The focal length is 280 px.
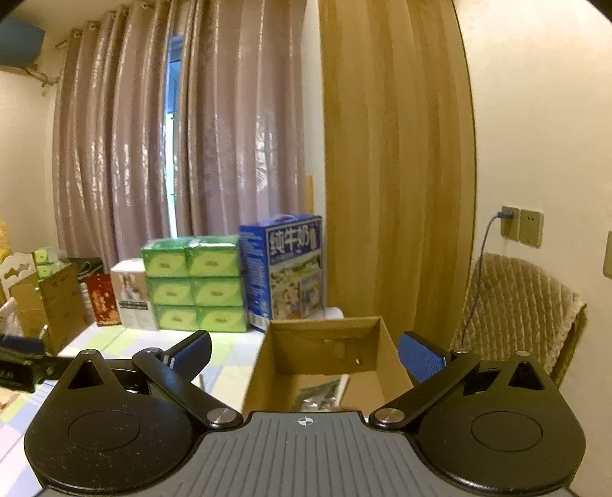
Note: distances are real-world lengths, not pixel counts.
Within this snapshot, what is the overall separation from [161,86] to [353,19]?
4.060 feet

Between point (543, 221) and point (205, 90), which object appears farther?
point (205, 90)

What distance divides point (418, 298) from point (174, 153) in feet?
4.637

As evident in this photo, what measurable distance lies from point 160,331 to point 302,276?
0.427 meters

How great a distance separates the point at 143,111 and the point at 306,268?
1.415 m

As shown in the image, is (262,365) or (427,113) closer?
(262,365)

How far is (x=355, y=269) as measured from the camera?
827 mm

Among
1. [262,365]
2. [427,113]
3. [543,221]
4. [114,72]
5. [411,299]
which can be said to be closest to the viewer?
[262,365]

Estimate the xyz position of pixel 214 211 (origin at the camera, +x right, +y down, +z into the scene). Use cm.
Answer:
(-50.4, -29.0, 152.8)

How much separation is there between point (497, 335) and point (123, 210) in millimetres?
1858

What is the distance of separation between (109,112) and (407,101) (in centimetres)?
169.1

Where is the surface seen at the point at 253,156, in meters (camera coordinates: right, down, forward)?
(-0.272, -0.575, 1.442)

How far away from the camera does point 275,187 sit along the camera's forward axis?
1488 millimetres

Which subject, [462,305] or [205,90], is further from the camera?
[205,90]

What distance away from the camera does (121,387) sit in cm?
5.9

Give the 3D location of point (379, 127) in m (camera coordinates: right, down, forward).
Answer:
(0.211, -0.381, 0.719)

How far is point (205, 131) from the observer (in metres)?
1.418

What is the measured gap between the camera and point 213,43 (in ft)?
4.079

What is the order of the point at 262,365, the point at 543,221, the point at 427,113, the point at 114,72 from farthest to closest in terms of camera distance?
the point at 114,72
the point at 427,113
the point at 543,221
the point at 262,365

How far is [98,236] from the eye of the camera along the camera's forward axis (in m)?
1.447

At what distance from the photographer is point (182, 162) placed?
140.5 cm

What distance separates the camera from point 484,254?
70.1cm

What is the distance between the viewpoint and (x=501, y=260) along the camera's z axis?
623 mm
